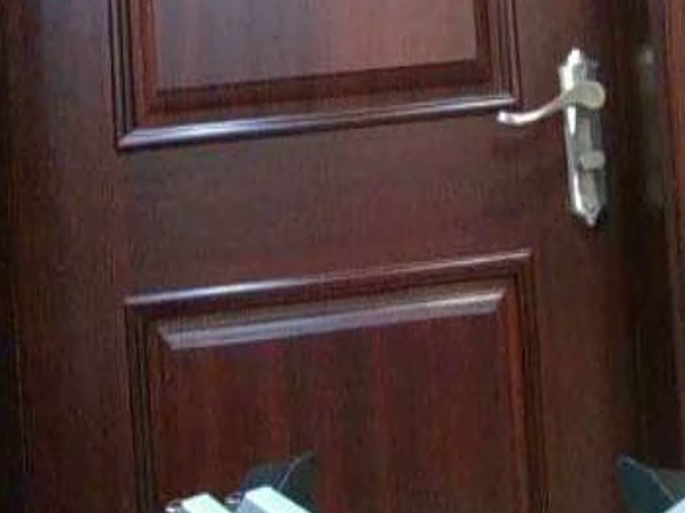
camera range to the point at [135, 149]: 27.5 inches
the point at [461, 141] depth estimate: 26.4 inches
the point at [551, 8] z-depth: 26.4 inches
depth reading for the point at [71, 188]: 27.6 inches
